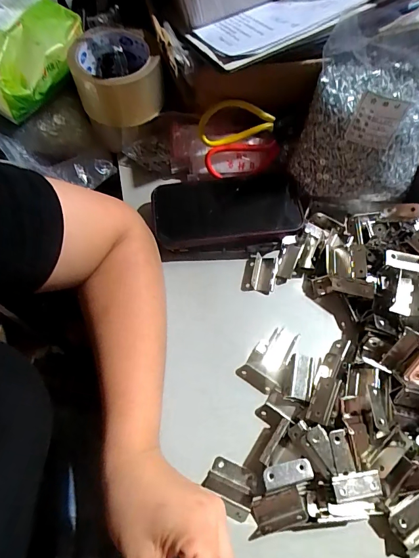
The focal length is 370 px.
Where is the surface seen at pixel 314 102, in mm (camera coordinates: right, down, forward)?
(107, -179, 378)

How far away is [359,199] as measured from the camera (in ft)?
1.42

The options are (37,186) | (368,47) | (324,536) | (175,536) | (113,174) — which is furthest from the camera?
(113,174)

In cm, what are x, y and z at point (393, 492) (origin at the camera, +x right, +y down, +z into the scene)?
(15.1, 17.5, 30.6)

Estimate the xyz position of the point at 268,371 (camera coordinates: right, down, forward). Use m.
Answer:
(0.057, 0.090, 0.360)

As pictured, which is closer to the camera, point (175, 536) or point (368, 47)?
point (175, 536)

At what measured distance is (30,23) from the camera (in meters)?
0.39

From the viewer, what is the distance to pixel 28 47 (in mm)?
388

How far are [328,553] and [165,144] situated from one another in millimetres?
438

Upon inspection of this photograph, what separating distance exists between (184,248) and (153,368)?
0.458 feet

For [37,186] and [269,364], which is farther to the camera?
[269,364]

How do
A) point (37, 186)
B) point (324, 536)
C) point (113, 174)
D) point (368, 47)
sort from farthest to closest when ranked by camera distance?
point (113, 174) → point (368, 47) → point (324, 536) → point (37, 186)

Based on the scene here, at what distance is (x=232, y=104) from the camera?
0.41m

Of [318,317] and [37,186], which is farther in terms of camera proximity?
[318,317]

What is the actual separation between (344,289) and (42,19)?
42.8 cm

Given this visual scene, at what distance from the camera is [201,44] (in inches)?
14.78

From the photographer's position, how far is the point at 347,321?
385 mm

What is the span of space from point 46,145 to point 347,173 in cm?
34.9

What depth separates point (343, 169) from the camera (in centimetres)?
38.7

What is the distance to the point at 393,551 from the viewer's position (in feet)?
0.99

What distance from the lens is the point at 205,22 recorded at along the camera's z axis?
15.25 inches

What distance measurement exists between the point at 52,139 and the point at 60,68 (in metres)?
0.08

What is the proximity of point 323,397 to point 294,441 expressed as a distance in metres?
0.05
